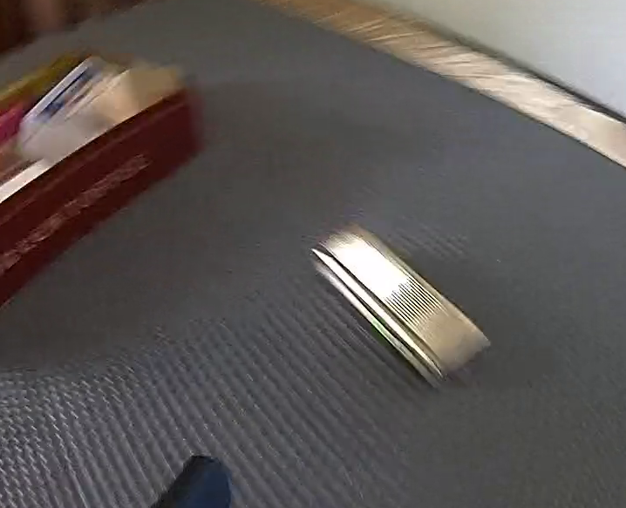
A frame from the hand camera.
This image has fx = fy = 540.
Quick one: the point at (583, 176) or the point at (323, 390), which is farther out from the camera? The point at (583, 176)
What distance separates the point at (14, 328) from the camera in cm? 31.5 cm
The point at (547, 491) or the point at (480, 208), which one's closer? The point at (547, 491)
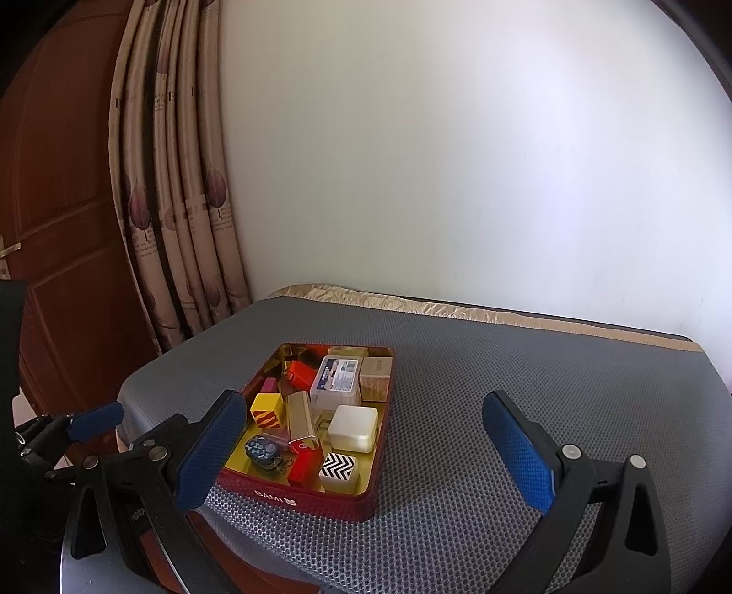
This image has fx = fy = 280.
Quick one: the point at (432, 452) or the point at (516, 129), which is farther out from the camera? The point at (516, 129)
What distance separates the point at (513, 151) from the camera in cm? 45.6 cm
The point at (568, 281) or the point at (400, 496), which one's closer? The point at (400, 496)
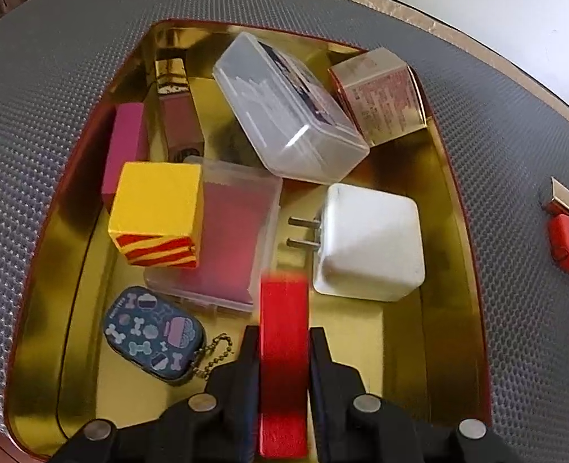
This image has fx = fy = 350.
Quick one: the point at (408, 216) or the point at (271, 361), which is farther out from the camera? The point at (408, 216)
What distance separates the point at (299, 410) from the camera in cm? 9.9 cm
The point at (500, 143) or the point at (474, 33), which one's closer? The point at (500, 143)
